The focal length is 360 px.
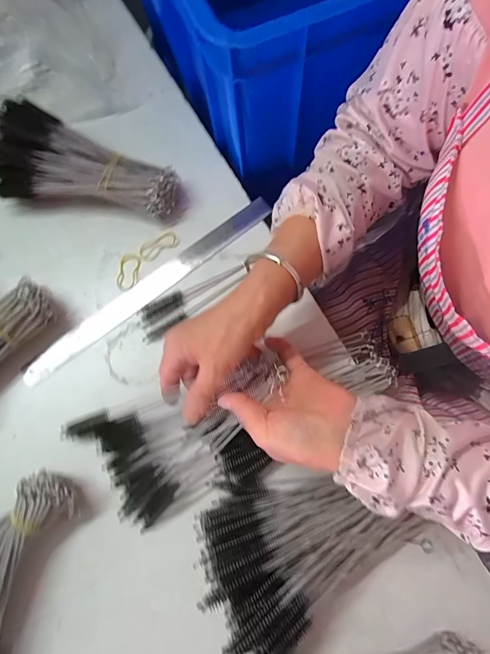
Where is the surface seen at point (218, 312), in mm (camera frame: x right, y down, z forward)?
(-21, -12, 295)

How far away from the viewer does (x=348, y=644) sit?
1.045 feet

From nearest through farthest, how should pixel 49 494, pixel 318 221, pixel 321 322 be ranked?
pixel 318 221
pixel 49 494
pixel 321 322

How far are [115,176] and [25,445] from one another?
0.305 metres

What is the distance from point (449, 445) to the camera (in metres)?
0.235

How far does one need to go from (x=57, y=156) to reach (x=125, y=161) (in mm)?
71

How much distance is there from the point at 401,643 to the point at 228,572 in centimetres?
17.4

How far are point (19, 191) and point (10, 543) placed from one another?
0.366 meters

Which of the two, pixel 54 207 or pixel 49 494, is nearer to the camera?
pixel 49 494

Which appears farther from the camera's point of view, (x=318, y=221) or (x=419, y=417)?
(x=318, y=221)

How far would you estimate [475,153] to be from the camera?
220 millimetres

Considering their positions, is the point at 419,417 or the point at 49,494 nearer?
the point at 419,417

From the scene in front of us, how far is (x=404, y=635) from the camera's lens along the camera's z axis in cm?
31.9

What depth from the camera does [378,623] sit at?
322 millimetres

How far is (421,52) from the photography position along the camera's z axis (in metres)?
0.250

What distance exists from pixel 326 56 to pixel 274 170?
132 mm

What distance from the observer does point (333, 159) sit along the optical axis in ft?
1.020

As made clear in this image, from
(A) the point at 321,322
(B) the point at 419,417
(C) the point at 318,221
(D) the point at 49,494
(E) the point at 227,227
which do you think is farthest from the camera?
(E) the point at 227,227

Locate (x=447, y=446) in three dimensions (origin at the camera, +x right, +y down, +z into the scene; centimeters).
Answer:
(13.3, 7.8, 23.6)

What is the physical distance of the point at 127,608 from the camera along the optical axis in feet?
1.128

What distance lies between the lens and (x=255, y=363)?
329 mm

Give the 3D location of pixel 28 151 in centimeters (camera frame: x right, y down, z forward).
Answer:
(-23.4, -19.0, 40.3)

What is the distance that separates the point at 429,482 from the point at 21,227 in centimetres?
49.1
